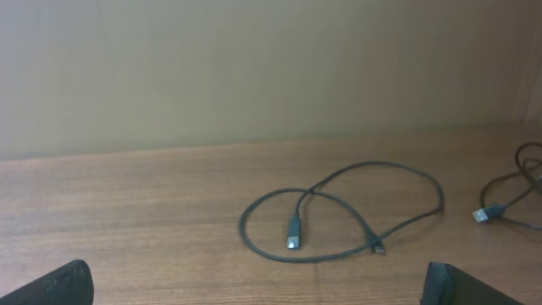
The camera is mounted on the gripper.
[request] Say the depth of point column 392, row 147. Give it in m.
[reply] 0.586 m
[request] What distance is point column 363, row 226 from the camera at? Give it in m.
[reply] 0.404 m
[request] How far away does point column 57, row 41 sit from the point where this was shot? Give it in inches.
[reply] 21.7 in
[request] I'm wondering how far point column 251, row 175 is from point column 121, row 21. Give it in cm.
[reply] 31.8 cm
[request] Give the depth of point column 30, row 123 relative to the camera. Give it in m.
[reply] 0.610 m
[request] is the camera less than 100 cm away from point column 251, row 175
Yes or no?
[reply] yes
